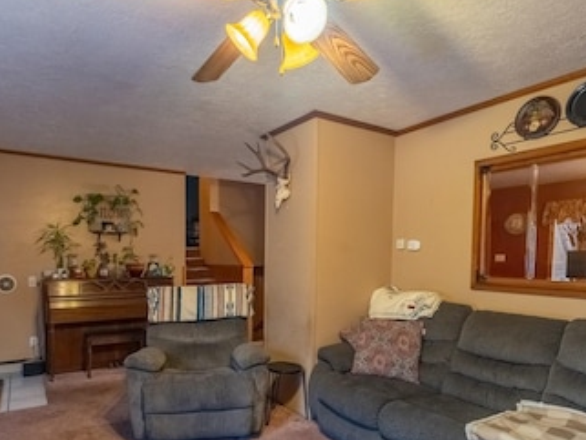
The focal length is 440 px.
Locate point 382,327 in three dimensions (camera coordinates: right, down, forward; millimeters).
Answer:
(624, 795, 3129)

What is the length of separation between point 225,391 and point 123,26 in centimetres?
211

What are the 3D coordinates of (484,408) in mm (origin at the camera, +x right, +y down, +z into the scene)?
(1050, 1058, 2398)

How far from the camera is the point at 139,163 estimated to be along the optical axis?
4.93 metres

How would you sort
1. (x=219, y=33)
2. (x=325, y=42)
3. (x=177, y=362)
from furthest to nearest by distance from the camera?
(x=177, y=362) > (x=219, y=33) > (x=325, y=42)

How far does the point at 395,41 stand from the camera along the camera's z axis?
7.65 ft

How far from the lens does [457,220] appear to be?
3.41 metres

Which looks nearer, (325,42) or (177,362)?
(325,42)

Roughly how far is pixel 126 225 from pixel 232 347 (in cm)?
238

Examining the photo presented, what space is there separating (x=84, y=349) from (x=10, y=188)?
5.90 feet

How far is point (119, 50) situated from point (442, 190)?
96.2 inches

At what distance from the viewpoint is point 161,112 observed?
325 cm

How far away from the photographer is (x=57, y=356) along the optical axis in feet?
13.5

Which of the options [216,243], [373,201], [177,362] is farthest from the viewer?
[216,243]

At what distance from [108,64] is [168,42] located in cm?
46

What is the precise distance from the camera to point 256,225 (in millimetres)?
7382

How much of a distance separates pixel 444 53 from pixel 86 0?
1.74 m

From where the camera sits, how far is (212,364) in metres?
3.20

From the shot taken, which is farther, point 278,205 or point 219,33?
point 278,205

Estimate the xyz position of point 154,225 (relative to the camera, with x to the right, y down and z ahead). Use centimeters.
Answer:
(-169, 10, 519)

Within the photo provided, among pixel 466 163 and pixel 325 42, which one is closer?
pixel 325 42

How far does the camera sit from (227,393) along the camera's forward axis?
8.90 ft

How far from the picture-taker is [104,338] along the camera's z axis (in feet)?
14.1
